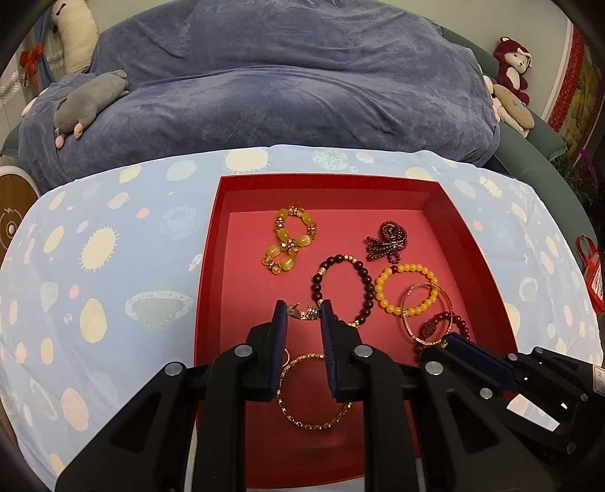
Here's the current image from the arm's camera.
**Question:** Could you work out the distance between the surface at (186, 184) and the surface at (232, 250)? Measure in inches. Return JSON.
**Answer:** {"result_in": 5.2}

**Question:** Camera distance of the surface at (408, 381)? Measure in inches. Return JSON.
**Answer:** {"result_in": 2.6}

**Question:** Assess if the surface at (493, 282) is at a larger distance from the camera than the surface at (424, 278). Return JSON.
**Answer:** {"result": false}

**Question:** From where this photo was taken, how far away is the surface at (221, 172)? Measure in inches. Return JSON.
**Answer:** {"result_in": 11.3}

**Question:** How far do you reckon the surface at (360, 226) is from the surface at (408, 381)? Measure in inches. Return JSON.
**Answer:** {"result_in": 7.6}

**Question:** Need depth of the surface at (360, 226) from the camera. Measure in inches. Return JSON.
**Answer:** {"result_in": 9.6}

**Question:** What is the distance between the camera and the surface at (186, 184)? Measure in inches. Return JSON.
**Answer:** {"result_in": 10.6}

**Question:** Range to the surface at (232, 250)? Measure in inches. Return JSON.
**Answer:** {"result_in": 8.4}

